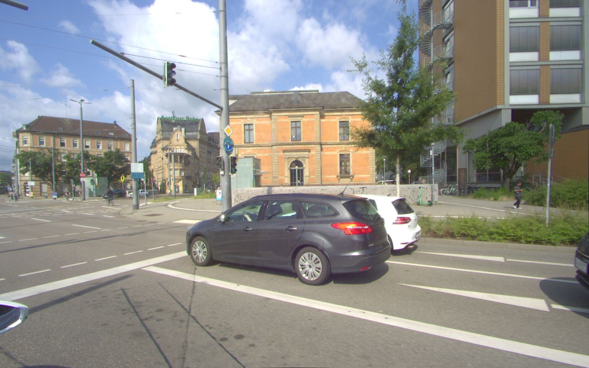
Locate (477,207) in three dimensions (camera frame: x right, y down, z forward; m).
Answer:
(11.55, 1.07, 19.03)

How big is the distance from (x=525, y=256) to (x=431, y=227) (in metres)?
2.75

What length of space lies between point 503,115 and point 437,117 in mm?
20572

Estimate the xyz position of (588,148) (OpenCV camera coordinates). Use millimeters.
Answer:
(21761, -2897, 22305)

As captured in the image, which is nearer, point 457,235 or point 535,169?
point 457,235

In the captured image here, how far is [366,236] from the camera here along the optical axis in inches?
190

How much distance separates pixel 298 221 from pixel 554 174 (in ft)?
96.4

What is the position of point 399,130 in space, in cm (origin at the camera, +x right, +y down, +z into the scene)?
(348, -190, 1003)

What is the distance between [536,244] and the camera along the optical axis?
25.9 feet

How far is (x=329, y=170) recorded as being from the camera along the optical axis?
127 feet

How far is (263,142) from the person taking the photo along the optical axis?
39193 mm

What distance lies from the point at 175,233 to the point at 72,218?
11.1 metres

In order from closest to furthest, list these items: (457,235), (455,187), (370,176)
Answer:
(457,235) < (455,187) < (370,176)

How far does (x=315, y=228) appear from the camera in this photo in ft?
16.2

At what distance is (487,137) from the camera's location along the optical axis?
24814mm

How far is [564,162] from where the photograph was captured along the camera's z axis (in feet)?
79.4

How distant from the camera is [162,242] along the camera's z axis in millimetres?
9550

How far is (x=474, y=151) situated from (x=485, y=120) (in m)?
4.89

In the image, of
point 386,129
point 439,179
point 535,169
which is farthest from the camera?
point 439,179

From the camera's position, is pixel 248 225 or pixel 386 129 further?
pixel 386 129

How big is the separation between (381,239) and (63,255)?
7724 millimetres

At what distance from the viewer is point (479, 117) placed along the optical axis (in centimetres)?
2925

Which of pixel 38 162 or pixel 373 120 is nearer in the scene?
pixel 373 120
